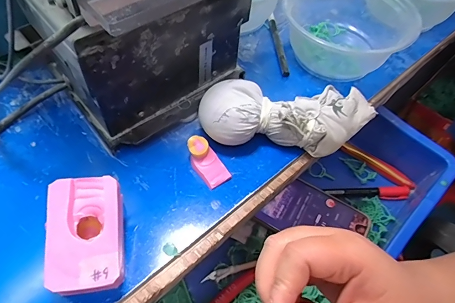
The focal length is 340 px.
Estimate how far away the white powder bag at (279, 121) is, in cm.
30.7
